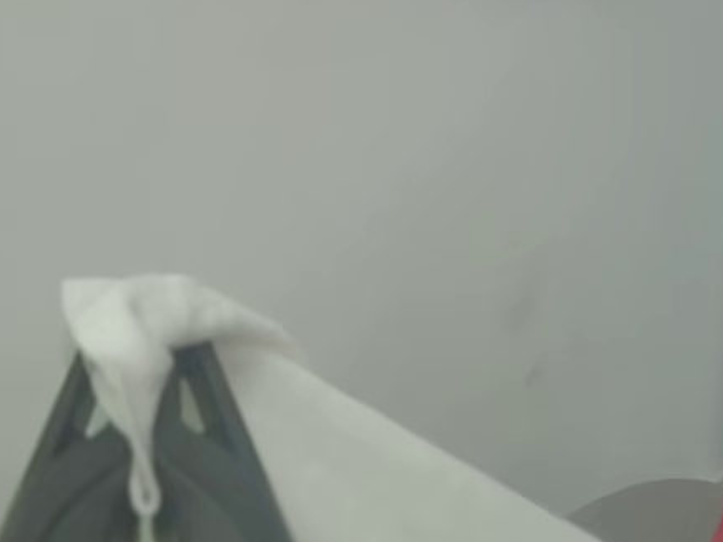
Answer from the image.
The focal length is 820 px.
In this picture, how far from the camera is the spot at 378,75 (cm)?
It's roughly 71.7 cm from the lens.
